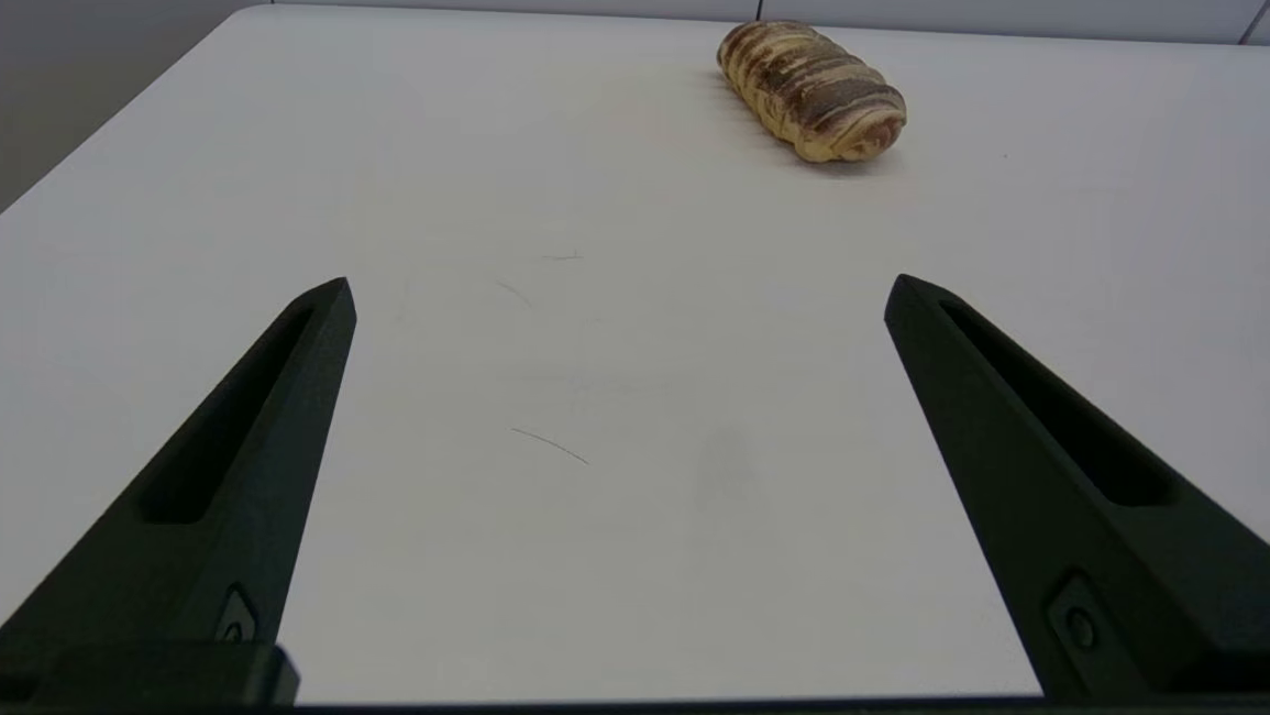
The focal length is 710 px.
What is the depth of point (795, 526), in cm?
22.8
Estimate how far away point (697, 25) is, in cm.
57.8
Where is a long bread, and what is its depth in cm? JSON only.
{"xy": [812, 91], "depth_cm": 40.0}
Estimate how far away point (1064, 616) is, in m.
0.079
